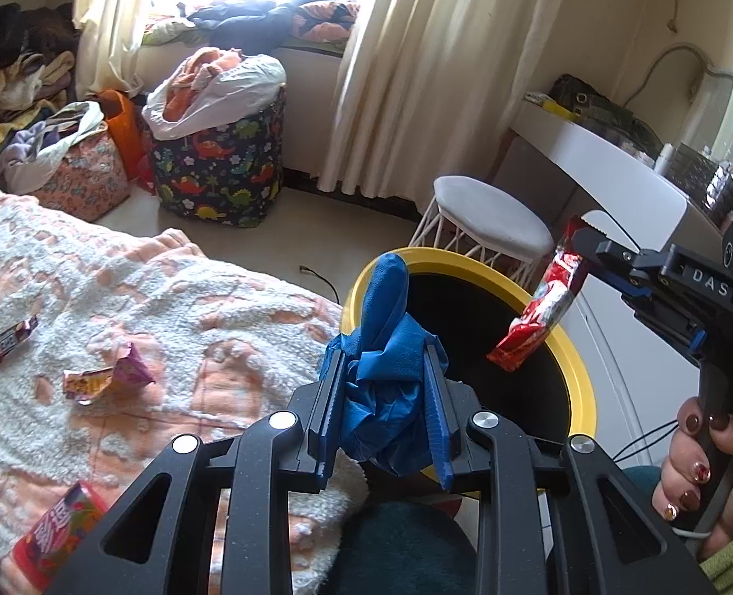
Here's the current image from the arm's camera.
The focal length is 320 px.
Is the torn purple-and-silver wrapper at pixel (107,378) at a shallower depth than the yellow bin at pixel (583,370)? Yes.
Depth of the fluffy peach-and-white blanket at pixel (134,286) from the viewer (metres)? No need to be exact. 0.24
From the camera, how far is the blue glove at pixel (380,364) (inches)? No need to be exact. 4
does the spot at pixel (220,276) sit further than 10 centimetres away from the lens Yes.
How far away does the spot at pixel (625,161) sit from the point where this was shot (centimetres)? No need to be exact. 49
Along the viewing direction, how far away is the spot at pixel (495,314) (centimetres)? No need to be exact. 38
